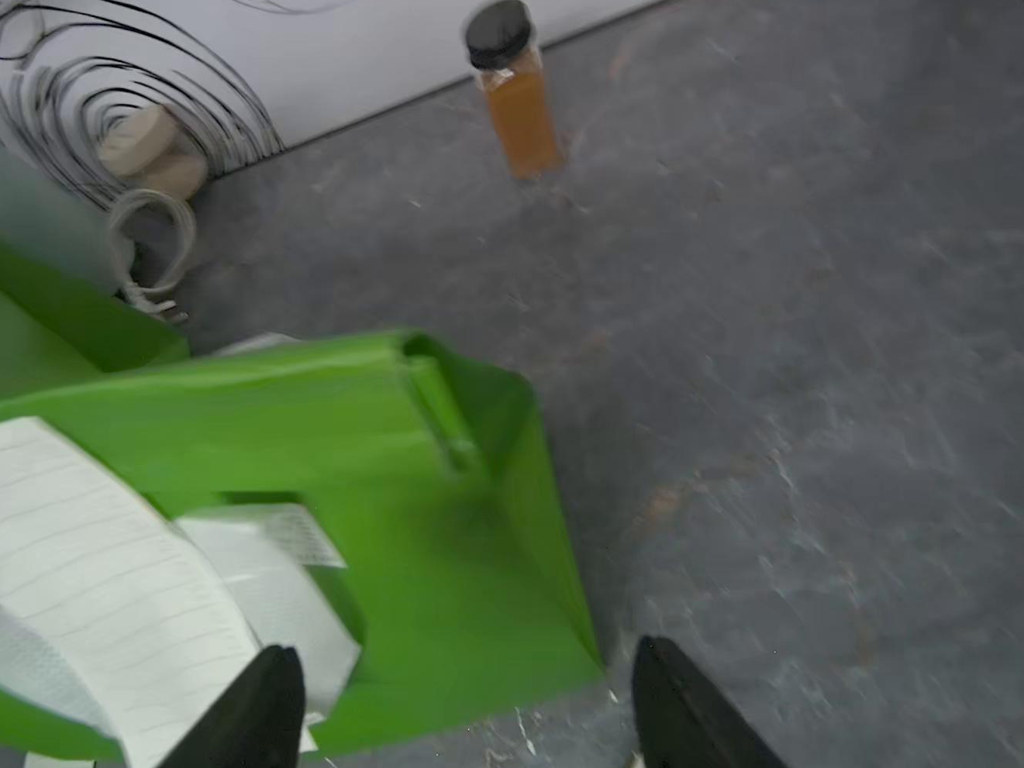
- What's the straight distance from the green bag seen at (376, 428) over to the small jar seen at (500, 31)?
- 292 mm
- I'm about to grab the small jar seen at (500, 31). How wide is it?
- 39 mm
